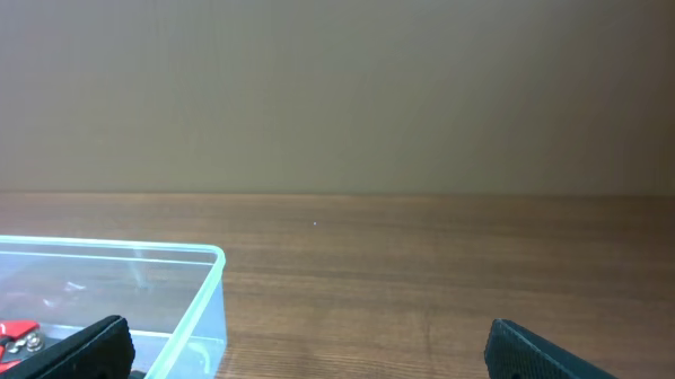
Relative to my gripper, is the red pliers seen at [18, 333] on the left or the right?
left
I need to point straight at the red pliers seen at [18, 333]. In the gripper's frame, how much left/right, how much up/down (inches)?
left 10.8 in, down 7.2 in
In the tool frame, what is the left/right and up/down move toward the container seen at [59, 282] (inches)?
left 9.5 in, down 5.7 in
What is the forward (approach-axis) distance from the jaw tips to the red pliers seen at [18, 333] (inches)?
7.3 in
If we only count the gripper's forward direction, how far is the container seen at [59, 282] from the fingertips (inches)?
8.3 in
